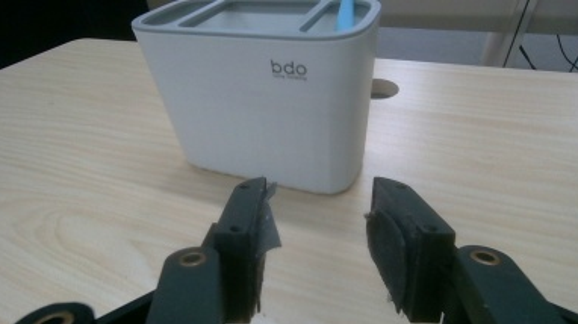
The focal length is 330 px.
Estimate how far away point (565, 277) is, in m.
0.176
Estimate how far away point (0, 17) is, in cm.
100.1
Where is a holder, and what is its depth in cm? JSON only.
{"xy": [264, 97], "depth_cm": 19.4}
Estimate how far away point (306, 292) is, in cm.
17.7
